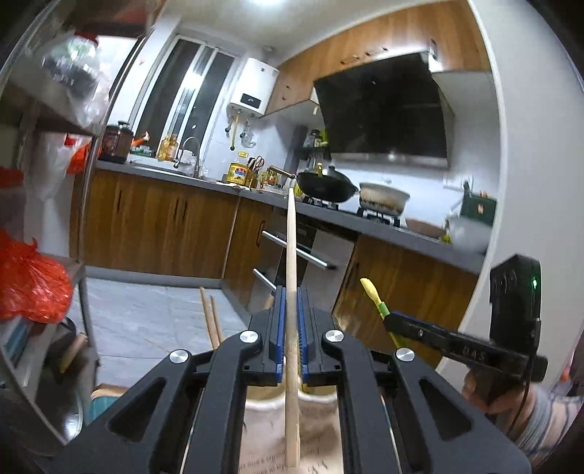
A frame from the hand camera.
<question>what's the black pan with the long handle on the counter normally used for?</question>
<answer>it's used for frying or stir-frying food.</answer>
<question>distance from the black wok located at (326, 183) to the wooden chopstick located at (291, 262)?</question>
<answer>42.5 in</answer>
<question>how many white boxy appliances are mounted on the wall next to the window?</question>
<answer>just one</answer>
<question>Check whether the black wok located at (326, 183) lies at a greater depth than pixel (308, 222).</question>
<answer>yes</answer>
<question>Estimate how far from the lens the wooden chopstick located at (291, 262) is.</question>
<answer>5.8 in</answer>
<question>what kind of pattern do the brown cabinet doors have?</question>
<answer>they have a wood grain pattern.</answer>
